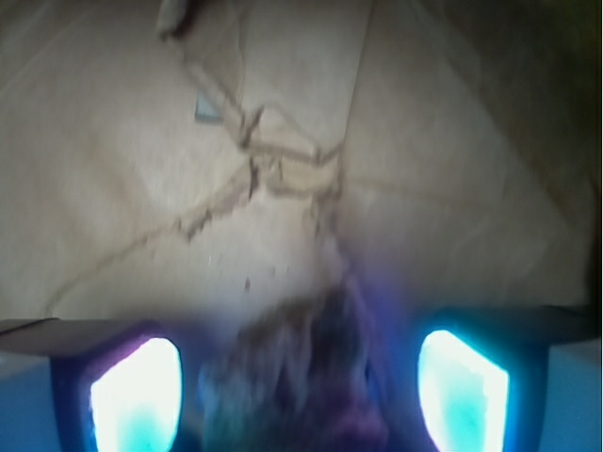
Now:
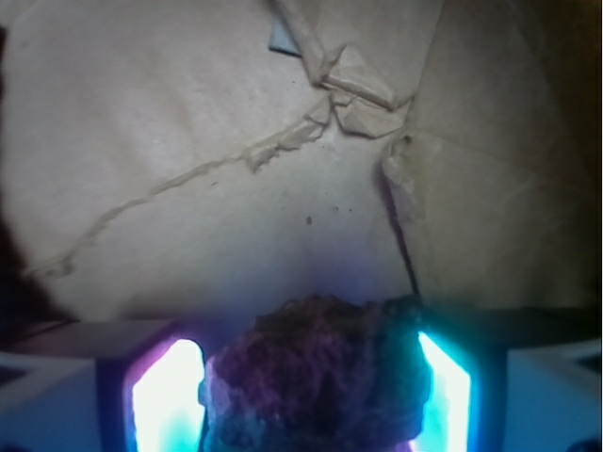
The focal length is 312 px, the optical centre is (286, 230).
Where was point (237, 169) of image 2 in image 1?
[173, 237]
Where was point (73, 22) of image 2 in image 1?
[27, 113]
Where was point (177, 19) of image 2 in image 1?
[112, 102]
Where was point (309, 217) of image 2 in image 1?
[247, 280]
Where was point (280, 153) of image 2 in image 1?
[212, 217]
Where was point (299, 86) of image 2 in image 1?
[226, 150]
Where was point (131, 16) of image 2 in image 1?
[73, 104]
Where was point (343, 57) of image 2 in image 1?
[263, 118]
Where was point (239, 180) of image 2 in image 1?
[177, 246]
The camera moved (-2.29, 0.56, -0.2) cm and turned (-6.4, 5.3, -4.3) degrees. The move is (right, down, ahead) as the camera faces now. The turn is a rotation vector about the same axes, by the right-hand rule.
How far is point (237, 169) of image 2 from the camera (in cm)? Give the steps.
In image 1: (173, 237)
Lens distortion: small
With the camera's turn undone = (173, 237) rotated by (6.4, -5.3, 4.3) degrees = (140, 192)
Shift in x = 140 - 237 = -97 px
Pixels from centre = 140 - 286 = -146 px
Depth = (focal length · move right - pixels from centre · move ahead) / shift = (312 · (-2.29) - (-146) · (-0.2)) / (-97) = (-714.48 - 29.2) / (-97) = -743.68 / (-97) = 7.7 cm
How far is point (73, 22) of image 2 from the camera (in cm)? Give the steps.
In image 1: (27, 113)
Lens distortion: too large to triangulate
Estimated depth ≈ 7.1 cm
